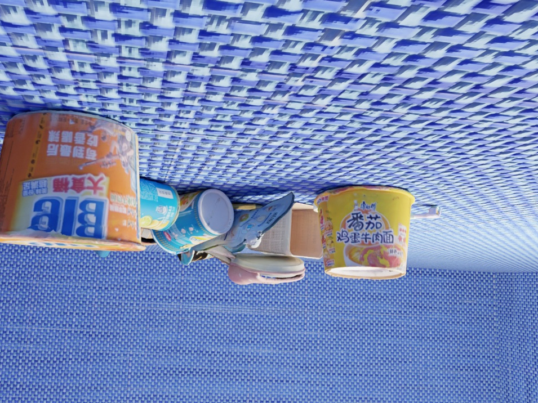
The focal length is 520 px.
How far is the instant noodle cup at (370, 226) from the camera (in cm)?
73.0
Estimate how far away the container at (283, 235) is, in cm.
90.9
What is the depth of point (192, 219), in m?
0.752
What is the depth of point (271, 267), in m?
0.940
